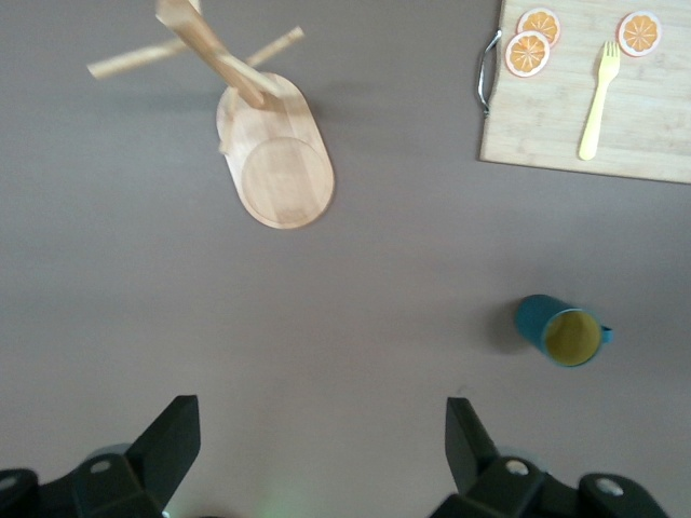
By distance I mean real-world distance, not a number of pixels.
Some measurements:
For the log: distance between point (570, 447) and point (373, 109)? approx 61.9 cm
Quick one: depth of point (570, 447)? Approximately 67.7 cm.
Point (633, 162) is how far from the camera? Maybe 59.1 cm.
Need depth of point (503, 183) from the camera. It's 60.9 cm away.
From the camera, how far is point (373, 109)? Around 58.9 cm.
Measure point (268, 336) to point (633, 162), straight line. Estimated: 58.8 cm.
how far away is point (268, 336) from the camera in this shot Estimated at 63.8 cm.
